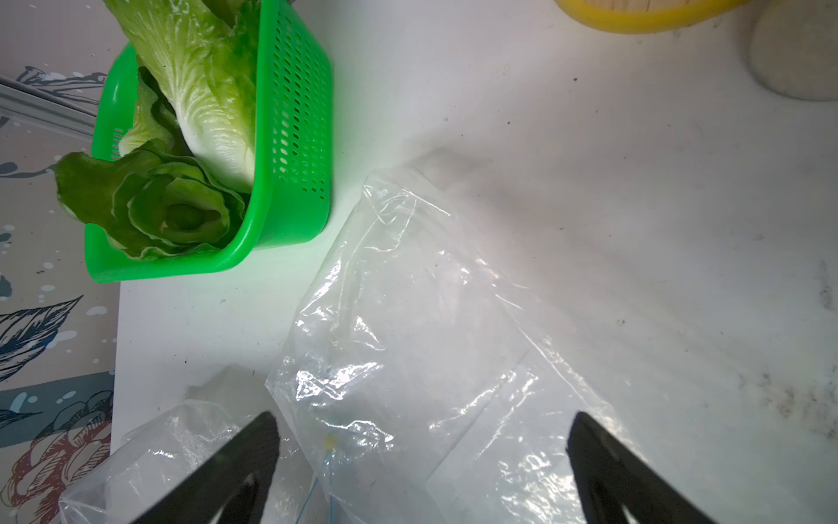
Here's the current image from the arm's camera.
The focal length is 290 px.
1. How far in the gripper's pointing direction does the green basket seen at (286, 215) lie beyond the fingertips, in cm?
16.9 cm.
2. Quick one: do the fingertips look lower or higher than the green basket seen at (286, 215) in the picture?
Lower.
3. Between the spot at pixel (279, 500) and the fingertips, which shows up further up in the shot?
The fingertips.
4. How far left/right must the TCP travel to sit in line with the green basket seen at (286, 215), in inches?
4.5 in left.
